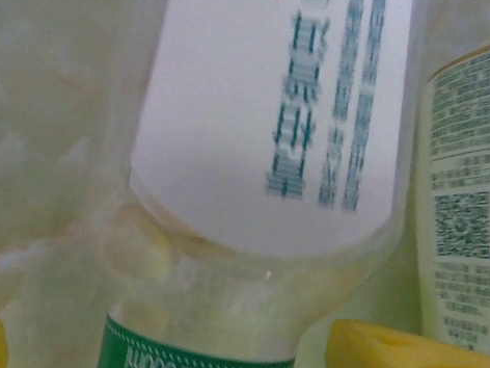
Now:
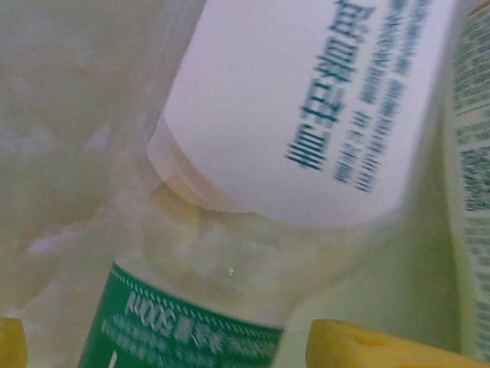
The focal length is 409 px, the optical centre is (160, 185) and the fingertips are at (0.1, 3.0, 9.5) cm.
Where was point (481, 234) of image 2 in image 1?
[450, 279]
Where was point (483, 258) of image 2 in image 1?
[451, 303]
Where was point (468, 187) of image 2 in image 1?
[440, 232]
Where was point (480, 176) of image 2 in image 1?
[452, 222]
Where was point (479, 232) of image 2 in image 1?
[448, 277]
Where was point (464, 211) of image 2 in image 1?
[435, 255]
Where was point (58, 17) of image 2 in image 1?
[43, 21]
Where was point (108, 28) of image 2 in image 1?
[92, 37]
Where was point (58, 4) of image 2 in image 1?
[44, 8]
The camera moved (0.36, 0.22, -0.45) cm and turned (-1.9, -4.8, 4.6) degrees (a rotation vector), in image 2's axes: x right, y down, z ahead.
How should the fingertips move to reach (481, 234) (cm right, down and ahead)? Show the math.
Match in image 1: (450, 279)
Lens distortion: small
Without the rotation = (450, 279) rotated by (1.9, 4.8, -4.6) degrees = (509, 244)
Parallax in x = 509 - 481 = 28 px
Pixels from centre = 509 - 160 = 349 px
Depth = (focal length * move right - pixels from centre * move ahead) / parallax = (409 * 0.36 - 349 * (-0.45)) / 28 = (147.24 - (-157.05)) / 28 = 304.29 / 28 = 10.9 cm
Right of the camera = (x - centre x) * depth / focal length = (481 - 160) * 10.9 / 409 = 8.6 cm
Down from the camera = (y - centre y) * depth / focal length = (234 - 185) * 10.9 / 409 = 1.3 cm
Offset = (right, down, depth) - fingertips = (8.6, 1.3, 10.9) - (0.1, 3.0, 9.5) = (8.5, -1.7, 1.4) cm
Would the fingertips close on that exact spot? no
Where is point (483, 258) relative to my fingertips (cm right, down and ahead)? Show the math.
Match in image 1: (451, 303)
Lens distortion: small
Without the rotation = (451, 303) rotated by (1.9, 4.8, -4.6) degrees = (512, 269)
Parallax in x = 512 - 483 = 29 px
Pixels from centre = 512 - 160 = 352 px
Depth = (focal length * move right - pixels from centre * move ahead) / parallax = (409 * 0.36 - 352 * (-0.45)) / 29 = (147.24 - (-158.4)) / 29 = 305.64 / 29 = 10.5 cm
Right of the camera = (x - centre x) * depth / focal length = (483 - 160) * 10.5 / 409 = 8.3 cm
Down from the camera = (y - centre y) * depth / focal length = (258 - 185) * 10.5 / 409 = 1.9 cm
Offset = (right, down, depth) - fingertips = (8.3, 1.9, 10.5) - (0.1, 3.0, 9.5) = (8.2, -1.1, 1.0) cm
Would the fingertips close on that exact spot? no
